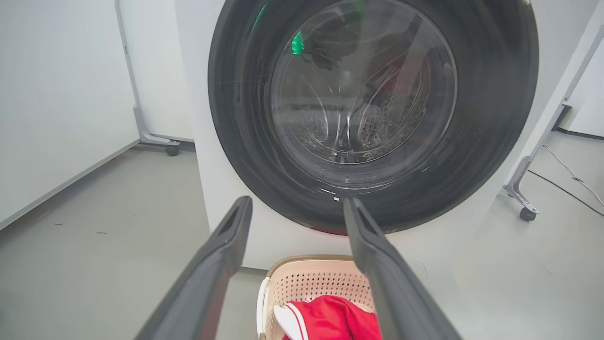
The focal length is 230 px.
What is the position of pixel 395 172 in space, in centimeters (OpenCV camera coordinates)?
(17.3, -1.8, 42.9)

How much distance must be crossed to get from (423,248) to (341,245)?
177 mm

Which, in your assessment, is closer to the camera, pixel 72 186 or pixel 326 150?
pixel 326 150

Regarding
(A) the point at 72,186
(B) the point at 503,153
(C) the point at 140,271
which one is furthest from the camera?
(A) the point at 72,186

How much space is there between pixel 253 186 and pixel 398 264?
0.38 meters

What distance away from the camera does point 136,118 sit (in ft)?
3.42

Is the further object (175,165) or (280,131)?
(175,165)

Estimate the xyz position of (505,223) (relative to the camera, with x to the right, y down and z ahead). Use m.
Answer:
(0.836, 0.170, 0.931)

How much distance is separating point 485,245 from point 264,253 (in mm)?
784

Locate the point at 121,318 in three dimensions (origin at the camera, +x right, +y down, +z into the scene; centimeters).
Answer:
(-38.6, 29.0, 47.3)

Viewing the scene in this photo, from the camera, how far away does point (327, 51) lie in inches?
14.27

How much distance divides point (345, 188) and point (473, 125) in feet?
0.73

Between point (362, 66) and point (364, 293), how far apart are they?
1.569ft

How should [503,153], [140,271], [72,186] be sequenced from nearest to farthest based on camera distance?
[503,153]
[140,271]
[72,186]

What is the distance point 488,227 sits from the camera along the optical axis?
0.90 metres

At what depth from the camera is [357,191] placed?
43.7cm

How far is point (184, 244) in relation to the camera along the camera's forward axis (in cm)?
66.1

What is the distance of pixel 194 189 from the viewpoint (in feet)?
2.92

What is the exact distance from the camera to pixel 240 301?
1.768 ft

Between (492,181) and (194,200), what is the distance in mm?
854

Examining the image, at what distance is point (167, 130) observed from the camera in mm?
1087

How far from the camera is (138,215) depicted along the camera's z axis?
742 mm

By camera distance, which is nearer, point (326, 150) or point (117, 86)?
point (326, 150)
